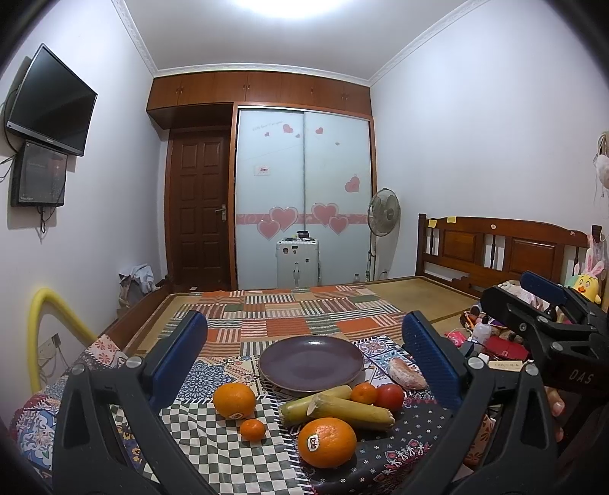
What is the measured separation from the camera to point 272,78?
2.064m

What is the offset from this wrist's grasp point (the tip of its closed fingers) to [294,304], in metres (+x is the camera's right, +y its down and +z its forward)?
(-0.059, 0.286, 1.120)

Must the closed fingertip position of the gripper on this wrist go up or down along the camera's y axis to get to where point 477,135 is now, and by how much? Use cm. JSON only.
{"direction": "up", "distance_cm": 75.3}

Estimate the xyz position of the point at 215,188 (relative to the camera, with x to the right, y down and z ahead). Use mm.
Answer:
(-1091, -689, 2639)

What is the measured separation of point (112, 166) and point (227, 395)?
2.001m

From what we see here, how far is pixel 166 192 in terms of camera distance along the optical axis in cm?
249.7

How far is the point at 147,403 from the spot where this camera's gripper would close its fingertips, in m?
0.098

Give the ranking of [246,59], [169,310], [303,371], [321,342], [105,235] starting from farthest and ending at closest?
[246,59], [105,235], [169,310], [321,342], [303,371]

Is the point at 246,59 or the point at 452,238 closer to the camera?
the point at 452,238

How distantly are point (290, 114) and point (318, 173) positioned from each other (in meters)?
0.721

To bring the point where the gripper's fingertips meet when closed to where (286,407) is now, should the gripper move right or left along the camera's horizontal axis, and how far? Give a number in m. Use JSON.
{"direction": "left", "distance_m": 0.025}

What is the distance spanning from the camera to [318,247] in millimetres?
1989

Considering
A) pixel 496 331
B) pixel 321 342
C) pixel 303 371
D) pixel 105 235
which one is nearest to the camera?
pixel 303 371

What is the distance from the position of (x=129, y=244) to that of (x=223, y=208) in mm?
1234

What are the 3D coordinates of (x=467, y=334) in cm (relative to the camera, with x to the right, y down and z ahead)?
(69.1, 37.8, 76.9)

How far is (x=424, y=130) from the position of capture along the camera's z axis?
63.14 inches

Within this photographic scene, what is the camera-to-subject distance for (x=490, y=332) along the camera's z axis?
56.0cm

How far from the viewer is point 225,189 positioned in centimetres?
266.5

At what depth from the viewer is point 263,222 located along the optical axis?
89.40 inches

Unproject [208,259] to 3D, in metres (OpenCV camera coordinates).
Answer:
(-1.184, 0.172, 2.707)

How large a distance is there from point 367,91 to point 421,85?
100.6 cm

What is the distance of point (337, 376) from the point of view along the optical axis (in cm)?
35.8

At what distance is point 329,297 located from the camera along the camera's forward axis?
4.446 feet

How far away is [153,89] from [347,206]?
2.594 meters

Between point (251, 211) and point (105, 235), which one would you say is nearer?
point (105, 235)

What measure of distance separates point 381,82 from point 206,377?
9.440 feet

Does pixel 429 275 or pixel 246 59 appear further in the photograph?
pixel 246 59
